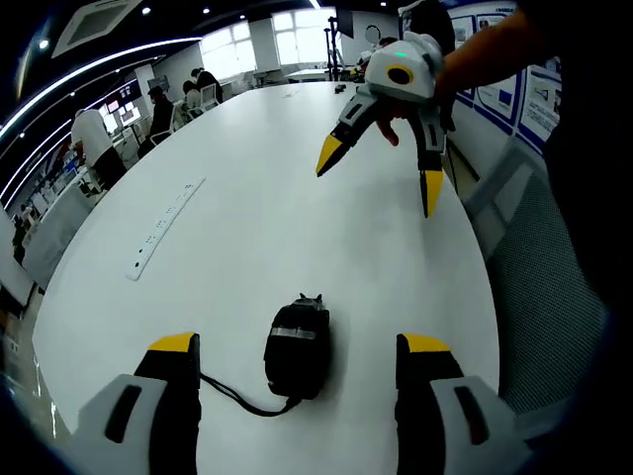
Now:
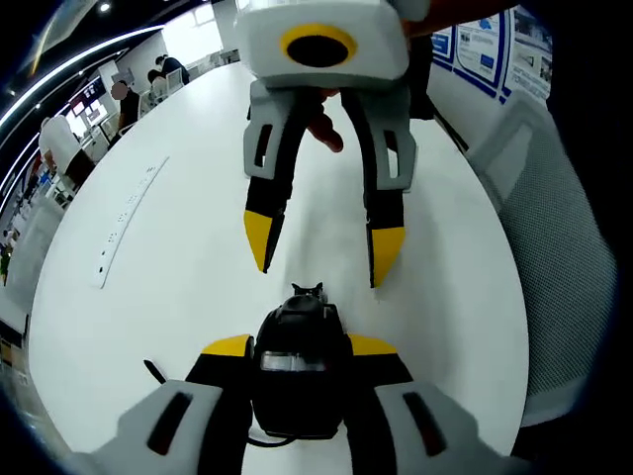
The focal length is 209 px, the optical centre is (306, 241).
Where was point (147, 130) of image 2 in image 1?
[183, 144]
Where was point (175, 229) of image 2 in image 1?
[213, 242]
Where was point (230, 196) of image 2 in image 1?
[262, 222]
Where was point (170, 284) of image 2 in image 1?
[207, 284]
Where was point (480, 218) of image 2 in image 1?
[463, 255]
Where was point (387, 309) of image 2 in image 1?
[371, 318]
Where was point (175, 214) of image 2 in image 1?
[213, 229]
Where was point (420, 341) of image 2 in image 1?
[395, 346]
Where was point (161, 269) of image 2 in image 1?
[199, 272]
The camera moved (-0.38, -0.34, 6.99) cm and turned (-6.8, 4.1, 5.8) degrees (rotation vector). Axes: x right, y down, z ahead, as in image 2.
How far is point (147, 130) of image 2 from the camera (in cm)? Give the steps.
Match in image 1: (183, 144)
Lens distortion: too large to triangulate
Depth by eye ~ 52.8 cm
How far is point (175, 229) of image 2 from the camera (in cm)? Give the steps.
Match in image 1: (213, 242)
Lens distortion: too large to triangulate
Depth by eye ~ 23.2 cm
